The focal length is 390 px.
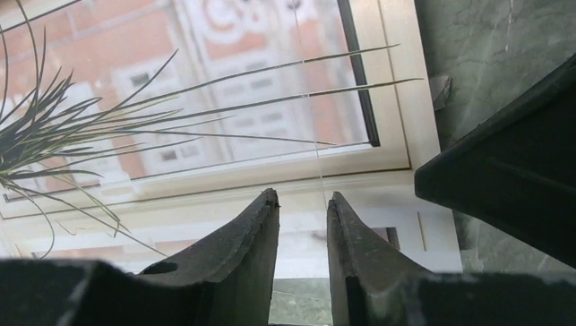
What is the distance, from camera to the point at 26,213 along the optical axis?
27.8 cm

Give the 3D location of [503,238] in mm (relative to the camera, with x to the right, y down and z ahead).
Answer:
(100, 35, 171)

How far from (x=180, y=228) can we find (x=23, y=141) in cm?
11.7

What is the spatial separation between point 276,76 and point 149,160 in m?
0.094

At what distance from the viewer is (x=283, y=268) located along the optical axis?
219 millimetres

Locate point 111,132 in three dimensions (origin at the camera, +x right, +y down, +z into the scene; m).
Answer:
(-0.100, -0.017, 0.228)

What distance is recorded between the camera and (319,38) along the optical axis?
0.168 meters

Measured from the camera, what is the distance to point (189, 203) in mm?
227

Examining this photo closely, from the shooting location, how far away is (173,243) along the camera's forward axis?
24.1cm

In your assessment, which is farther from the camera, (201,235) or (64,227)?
(64,227)

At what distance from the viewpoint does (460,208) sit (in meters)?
0.139

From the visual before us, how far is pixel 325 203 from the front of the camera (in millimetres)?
195

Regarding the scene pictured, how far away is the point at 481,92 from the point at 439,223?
6.3 cm

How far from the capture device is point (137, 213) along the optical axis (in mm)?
242

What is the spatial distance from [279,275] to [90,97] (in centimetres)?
14.6

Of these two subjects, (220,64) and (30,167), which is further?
(30,167)

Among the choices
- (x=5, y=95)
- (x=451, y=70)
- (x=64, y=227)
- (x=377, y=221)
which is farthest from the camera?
(x=64, y=227)

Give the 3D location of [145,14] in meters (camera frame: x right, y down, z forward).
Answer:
(-0.070, -0.073, 0.193)

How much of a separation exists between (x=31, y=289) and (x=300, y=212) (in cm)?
17.0

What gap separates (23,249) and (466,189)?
30.3 cm

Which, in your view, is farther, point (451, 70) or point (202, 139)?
point (202, 139)

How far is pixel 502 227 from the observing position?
128 millimetres

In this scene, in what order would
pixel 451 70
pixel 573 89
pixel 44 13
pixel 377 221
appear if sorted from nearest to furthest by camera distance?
pixel 573 89 < pixel 451 70 < pixel 377 221 < pixel 44 13
